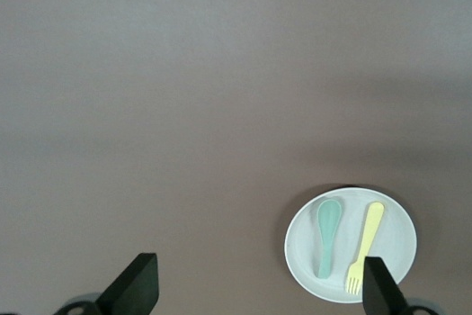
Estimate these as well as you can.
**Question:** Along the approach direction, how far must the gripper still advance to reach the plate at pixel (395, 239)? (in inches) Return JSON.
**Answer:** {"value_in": 14.4}

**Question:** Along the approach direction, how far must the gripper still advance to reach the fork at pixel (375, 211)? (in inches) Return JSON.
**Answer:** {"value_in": 13.9}

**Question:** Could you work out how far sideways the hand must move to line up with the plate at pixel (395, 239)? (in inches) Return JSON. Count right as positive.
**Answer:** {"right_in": 7.2}

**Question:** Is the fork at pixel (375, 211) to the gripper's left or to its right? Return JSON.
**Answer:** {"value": "right"}

